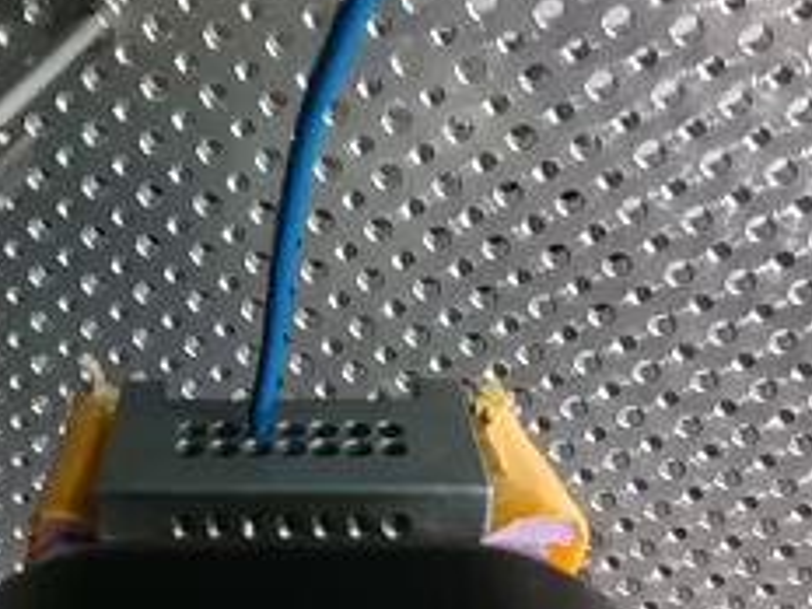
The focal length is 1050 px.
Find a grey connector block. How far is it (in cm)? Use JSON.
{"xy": [365, 470], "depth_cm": 11.1}
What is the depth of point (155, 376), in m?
0.405
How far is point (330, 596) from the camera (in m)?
0.079
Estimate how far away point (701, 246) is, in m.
0.346
